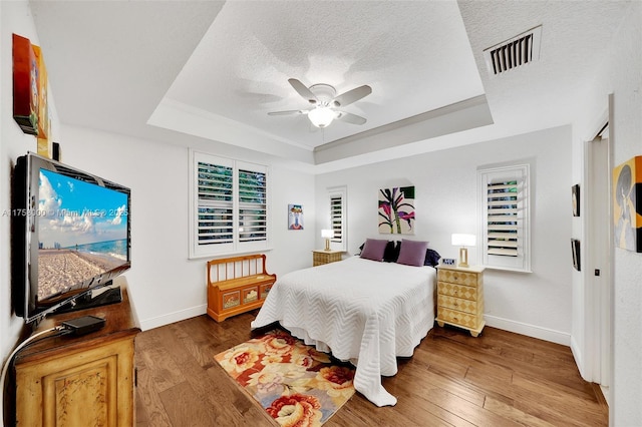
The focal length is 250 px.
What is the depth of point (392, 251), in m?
3.919
